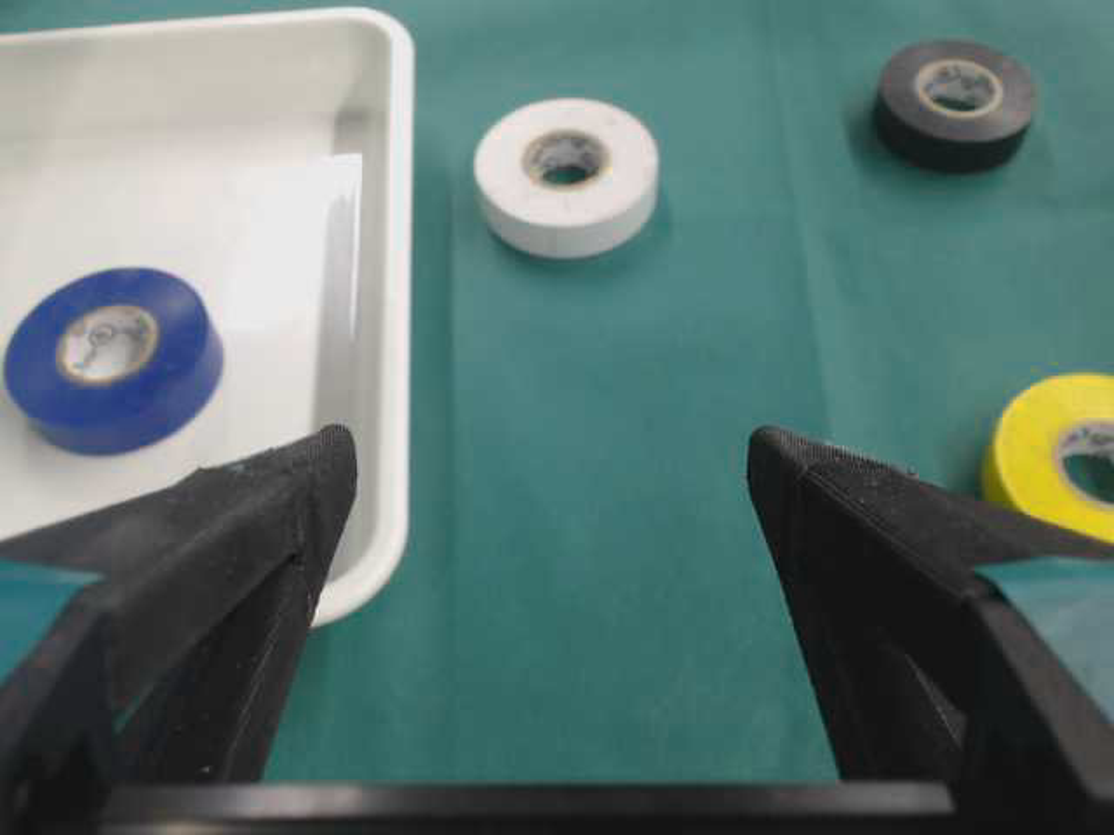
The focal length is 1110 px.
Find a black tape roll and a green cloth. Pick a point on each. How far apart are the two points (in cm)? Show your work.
Black tape roll: at (952, 108), depth: about 47.8 cm
Green cloth: at (578, 621), depth: about 36.1 cm
Difference in the image plane: about 26.0 cm
Depth difference = 47.8 - 36.1 = 11.7 cm
Distance = sqrt(difference in the image plane^2 + depth difference^2) = sqrt(26.0^2 + 11.7^2) = 28.5 cm
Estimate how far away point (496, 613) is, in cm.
36.4
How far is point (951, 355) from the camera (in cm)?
41.5
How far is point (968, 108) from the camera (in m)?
0.478
